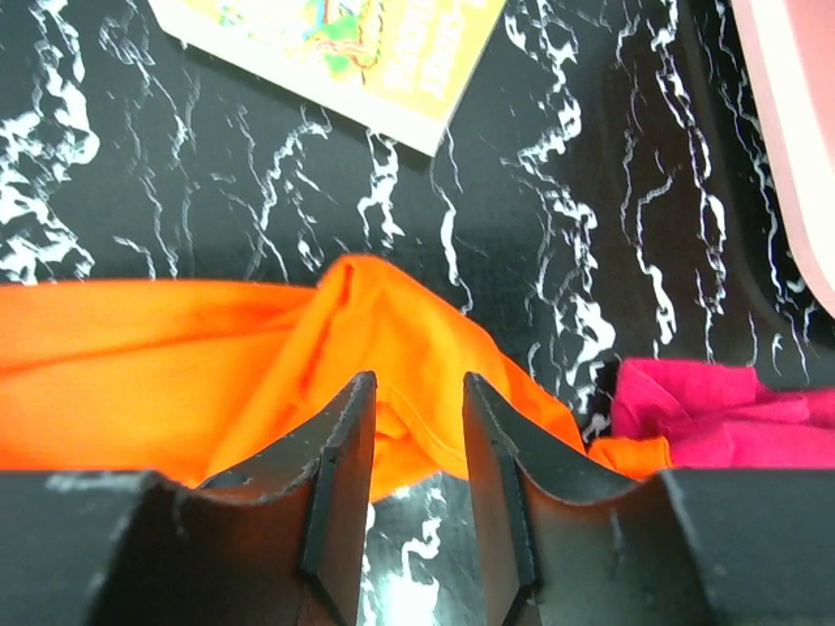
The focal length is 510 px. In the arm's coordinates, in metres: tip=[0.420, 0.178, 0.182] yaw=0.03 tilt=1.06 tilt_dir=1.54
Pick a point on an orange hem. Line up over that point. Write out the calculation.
Orange hem: at (393, 354)
Going straight down, the gripper lands at: (394, 399)
Gap right in the picture ≈ -0.002 m
Gap up in the picture ≈ 0.022 m
Picture right, in the arm's axes = (cos(yaw), sin(yaw)) = (cos(0.03), sin(0.03)) = (1.000, 0.030)
Picture up, in the arm's axes = (-sin(yaw), cos(yaw)) = (-0.030, 1.000)
Move = gap right * picture right + gap up * picture up = -0.002 * (1.000, 0.030) + 0.022 * (-0.030, 1.000) = (-0.003, 0.022) m
New position = tip + move = (0.420, 0.178) + (-0.003, 0.022) = (0.417, 0.200) m
Length of the move = sqrt((-0.003)^2 + 0.022^2) = 0.022 m
Already lined up (within 0.02 m)? 0.022 >= 0.02, so no
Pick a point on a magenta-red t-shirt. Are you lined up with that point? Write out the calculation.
Magenta-red t-shirt: at (705, 417)
Going straight down, the gripper lands at: (394, 399)
Gap right in the picture ≈ 0.178 m
Gap up in the picture ≈ -0.012 m
Picture right, in the arm's axes = (cos(yaw), sin(yaw)) = (cos(0.03), sin(0.03)) = (1.000, 0.030)
Picture up, in the arm's axes = (-sin(yaw), cos(yaw)) = (-0.030, 1.000)
Move = gap right * picture right + gap up * picture up = 0.178 * (1.000, 0.030) + (-0.012) * (-0.030, 1.000) = (0.178, -0.007) m
New position = tip + move = (0.420, 0.178) + (0.178, -0.007) = (0.598, 0.171) m
Length of the move = sqrt(0.178^2 + (-0.007)^2) = 0.178 m
Lined up (within 0.02 m)? 0.178 >= 0.02, so no
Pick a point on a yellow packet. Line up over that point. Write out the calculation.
Yellow packet: at (354, 54)
Going straight down, the gripper lands at: (394, 399)
Gap right in the picture ≈ -0.026 m
Gap up in the picture ≈ 0.211 m
Picture right, in the arm's axes = (cos(yaw), sin(yaw)) = (cos(0.03), sin(0.03)) = (1.000, 0.030)
Picture up, in the arm's axes = (-sin(yaw), cos(yaw)) = (-0.030, 1.000)
Move = gap right * picture right + gap up * picture up = -0.026 * (1.000, 0.030) + 0.211 * (-0.030, 1.000) = (-0.032, 0.210) m
New position = tip + move = (0.420, 0.178) + (-0.032, 0.210) = (0.388, 0.388) m
Length of the move = sqrt((-0.032)^2 + 0.210^2) = 0.212 m
Already lined up (within 0.02 m)? 0.212 >= 0.02, so no
